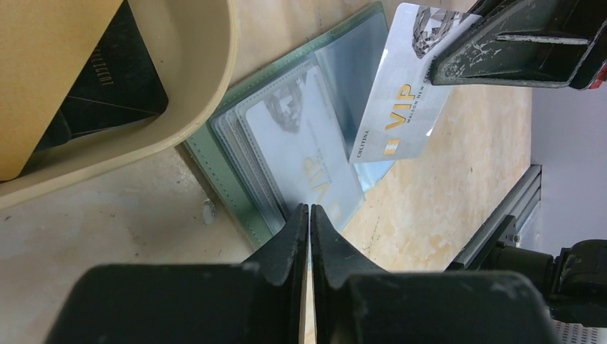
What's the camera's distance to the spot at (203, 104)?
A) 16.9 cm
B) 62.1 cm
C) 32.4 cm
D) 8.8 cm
D
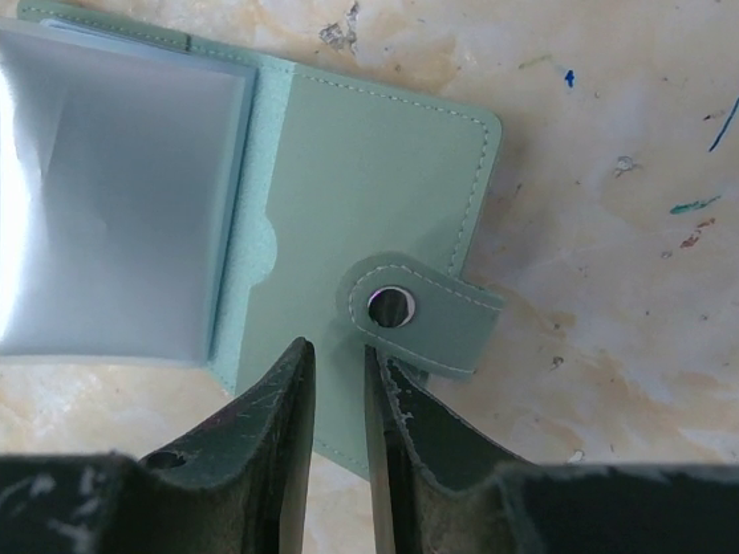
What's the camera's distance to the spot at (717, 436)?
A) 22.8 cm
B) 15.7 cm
B
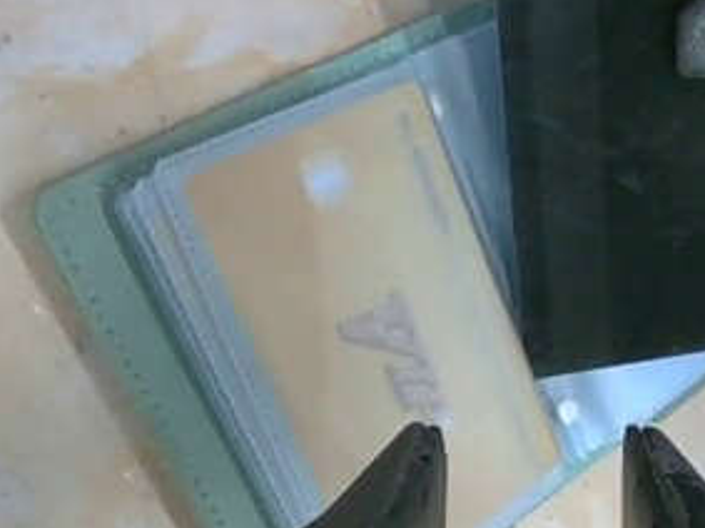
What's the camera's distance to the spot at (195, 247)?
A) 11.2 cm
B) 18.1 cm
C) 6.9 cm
B
